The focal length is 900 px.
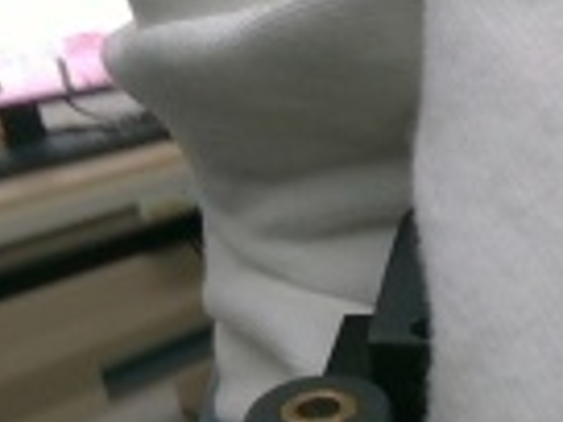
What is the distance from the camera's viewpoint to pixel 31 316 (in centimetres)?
154.7

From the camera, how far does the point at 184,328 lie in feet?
5.558

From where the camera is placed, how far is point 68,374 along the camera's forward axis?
1.604 m

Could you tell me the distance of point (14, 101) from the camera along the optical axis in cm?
182.0

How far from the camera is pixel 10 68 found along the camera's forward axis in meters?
1.803

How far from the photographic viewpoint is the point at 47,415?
5.258 feet

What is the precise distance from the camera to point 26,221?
1.469 m
